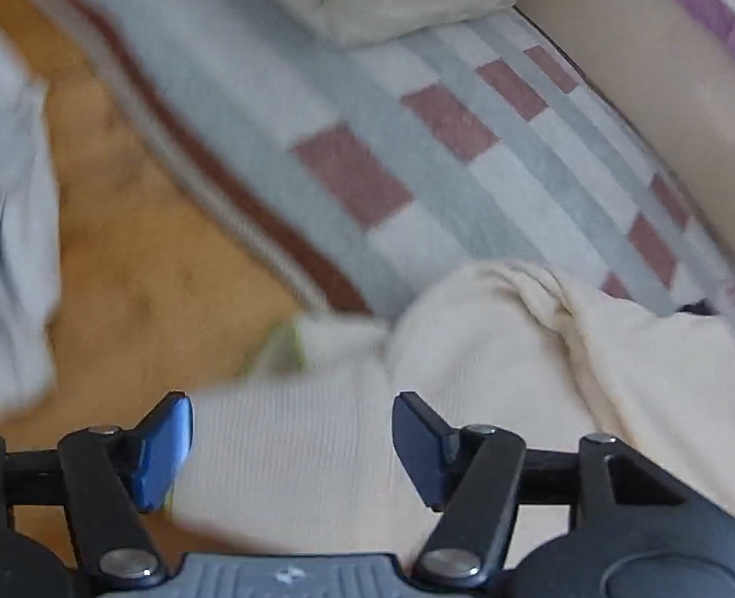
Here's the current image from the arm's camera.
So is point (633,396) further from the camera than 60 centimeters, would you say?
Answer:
No
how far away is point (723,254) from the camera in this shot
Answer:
I'd estimate 60.7 centimeters.
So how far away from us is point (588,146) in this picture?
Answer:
52.0 centimeters from the camera.
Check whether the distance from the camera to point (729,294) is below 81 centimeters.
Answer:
Yes
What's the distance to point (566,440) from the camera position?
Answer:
Somewhere near 29.7 centimeters.
